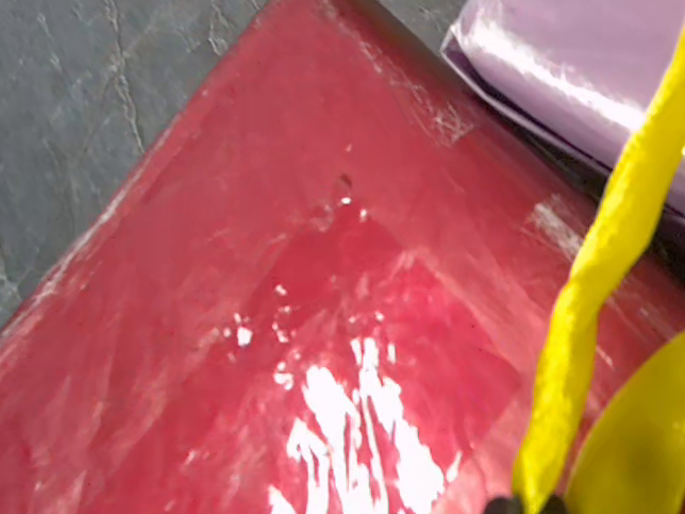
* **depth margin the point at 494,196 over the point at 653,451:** 2.1cm
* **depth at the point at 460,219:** 11.9cm
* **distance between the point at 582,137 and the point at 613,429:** 4.5cm
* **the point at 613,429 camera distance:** 9.7cm
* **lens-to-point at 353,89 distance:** 13.6cm
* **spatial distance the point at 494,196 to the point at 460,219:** 0.7cm
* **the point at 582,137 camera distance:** 11.5cm
